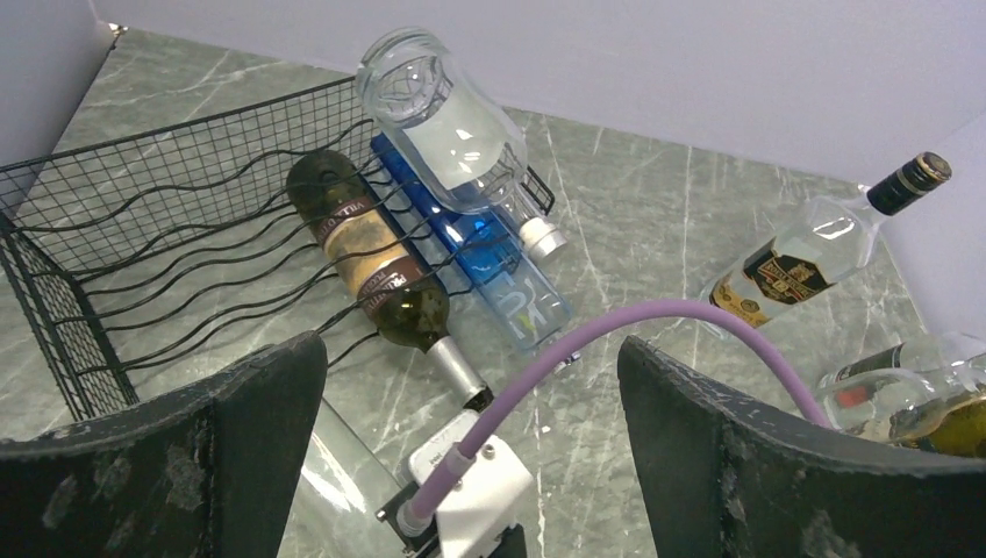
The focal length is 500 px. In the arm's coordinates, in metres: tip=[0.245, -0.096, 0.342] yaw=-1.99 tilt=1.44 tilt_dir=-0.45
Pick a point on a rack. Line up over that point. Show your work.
Rack: pixel (99, 337)
Spot straight below the gripper: (375, 499)
Offset right in the picture: about -0.252 m
Offset up in the picture: about 0.116 m
Picture right, in the arm's axes = (cos(yaw), sin(yaw)) = (cos(-1.99), sin(-1.99)) = (-0.407, -0.913)
Picture up, in the arm's axes = (-sin(yaw), cos(yaw)) = (0.913, -0.407)
Move = offset right * picture right + offset up * picture up = -0.252 * (-0.407, -0.913) + 0.116 * (0.913, -0.407) = (0.208, 0.183) m
New position = tip + move = (0.245, -0.096) + (0.208, 0.183) = (0.453, 0.087) m
Distance to move = sqrt(0.208^2 + 0.183^2) = 0.277 m
Lined up to begin with (within 0.02 m)? 0.277 >= 0.02, so no
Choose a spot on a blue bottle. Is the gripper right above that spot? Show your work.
Blue bottle: pixel (500, 272)
Spot straight below the gripper: (375, 499)
Offset right in the picture: about 0.087 m
Offset up in the picture: about 0.198 m
Picture right, in the arm's axes = (cos(yaw), sin(yaw)) = (cos(-1.99), sin(-1.99)) = (-0.407, -0.913)
Picture up, in the arm's axes = (-sin(yaw), cos(yaw)) = (0.913, -0.407)
Move = offset right * picture right + offset up * picture up = 0.087 * (-0.407, -0.913) + 0.198 * (0.913, -0.407) = (0.145, -0.160) m
New position = tip + move = (0.245, -0.096) + (0.145, -0.160) = (0.390, -0.256) m
Distance to move = sqrt(0.145^2 + (-0.160)^2) = 0.216 m
Lined up (within 0.02 m)? 0.216 >= 0.02, so no
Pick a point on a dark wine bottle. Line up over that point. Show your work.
Dark wine bottle: pixel (372, 263)
Spot straight below the gripper: (375, 499)
Offset right in the picture: about -0.033 m
Offset up in the picture: about 0.181 m
Picture right, in the arm's axes = (cos(yaw), sin(yaw)) = (cos(-1.99), sin(-1.99)) = (-0.407, -0.913)
Picture up, in the arm's axes = (-sin(yaw), cos(yaw)) = (0.913, -0.407)
Move = offset right * picture right + offset up * picture up = -0.033 * (-0.407, -0.913) + 0.181 * (0.913, -0.407) = (0.179, -0.044) m
New position = tip + move = (0.245, -0.096) + (0.179, -0.044) = (0.424, -0.140) m
Distance to move = sqrt(0.179^2 + (-0.044)^2) = 0.184 m
Lined up to begin with (within 0.02 m)? 0.184 >= 0.02, so no
